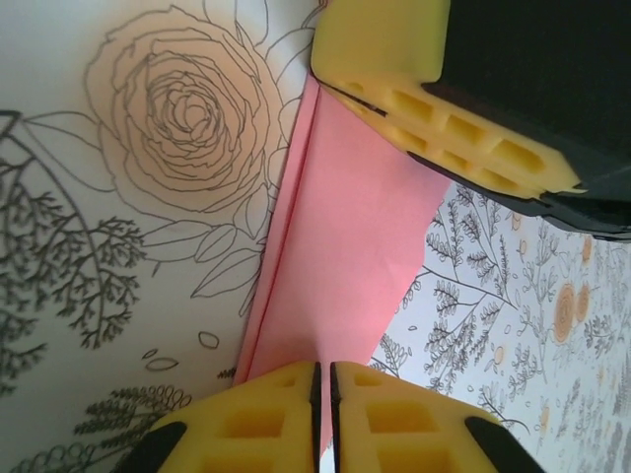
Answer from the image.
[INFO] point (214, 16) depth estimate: 3.0 inches.
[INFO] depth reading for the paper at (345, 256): 4.2 inches.
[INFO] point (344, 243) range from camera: 4.1 inches.
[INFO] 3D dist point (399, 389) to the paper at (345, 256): 1.6 inches.
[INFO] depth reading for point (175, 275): 3.0 inches.
